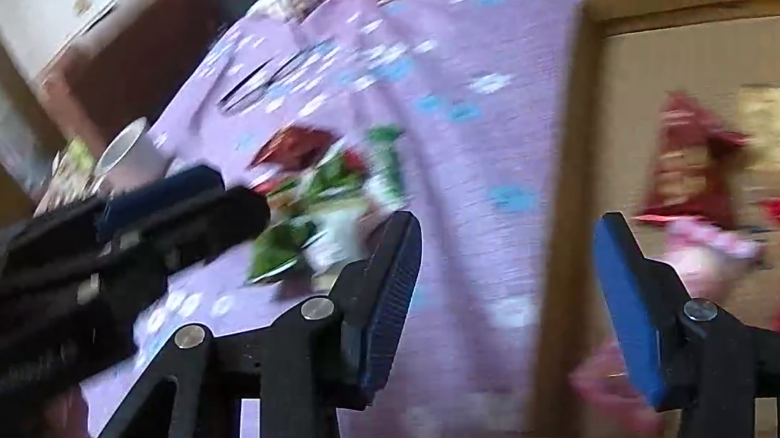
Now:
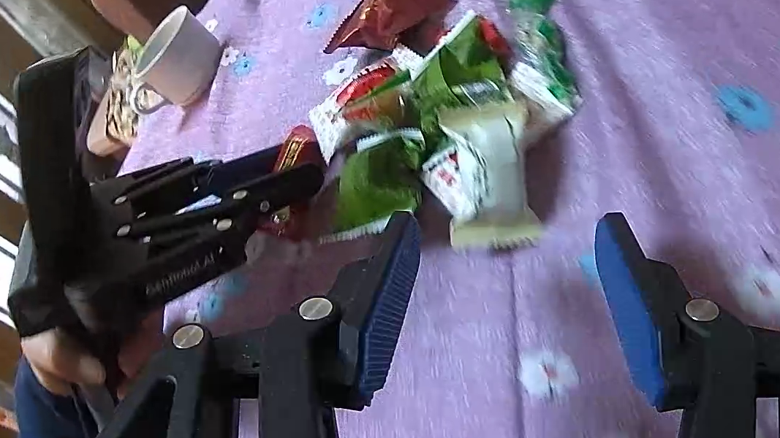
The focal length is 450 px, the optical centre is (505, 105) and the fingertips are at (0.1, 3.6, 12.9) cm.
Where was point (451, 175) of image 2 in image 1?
[322, 246]
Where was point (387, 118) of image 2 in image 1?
[284, 210]
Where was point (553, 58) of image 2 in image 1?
[393, 172]
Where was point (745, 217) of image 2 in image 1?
[499, 268]
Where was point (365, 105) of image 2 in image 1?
[270, 201]
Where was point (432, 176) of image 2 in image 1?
[310, 247]
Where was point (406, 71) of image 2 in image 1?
[297, 180]
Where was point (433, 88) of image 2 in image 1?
[313, 191]
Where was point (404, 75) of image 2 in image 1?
[294, 183]
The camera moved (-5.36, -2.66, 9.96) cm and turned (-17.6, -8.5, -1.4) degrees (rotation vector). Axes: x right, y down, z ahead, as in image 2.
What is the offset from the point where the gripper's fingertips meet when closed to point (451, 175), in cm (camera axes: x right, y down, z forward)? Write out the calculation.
Match in image 1: (322, 246)
Lens distortion: too large to triangulate
Depth by eye ≈ 18.5 cm
Right of the camera = (x - centre x) · depth / focal length = (451 - 505) · 18.5 / 450 = -2.2 cm
Down from the camera = (y - centre y) · depth / focal length = (175 - 105) · 18.5 / 450 = 2.9 cm
Offset = (right, down, depth) - fingertips = (-2.2, 2.9, 18.5) - (0.1, 3.6, 12.9) = (-2.3, -0.7, 5.6) cm
Between the fingers? no
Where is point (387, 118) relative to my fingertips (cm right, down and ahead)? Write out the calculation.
Match in image 1: (284, 210)
Lens distortion: too large to triangulate
Depth by eye ≈ 20.1 cm
Right of the camera = (x - centre x) · depth / focal length = (387 - 505) · 20.1 / 450 = -5.3 cm
Down from the camera = (y - centre y) · depth / focal length = (118 - 105) · 20.1 / 450 = 0.6 cm
Offset = (right, down, depth) - fingertips = (-5.3, 0.6, 20.1) - (0.1, 3.6, 12.9) = (-5.4, -3.0, 7.2) cm
Between the fingers? no
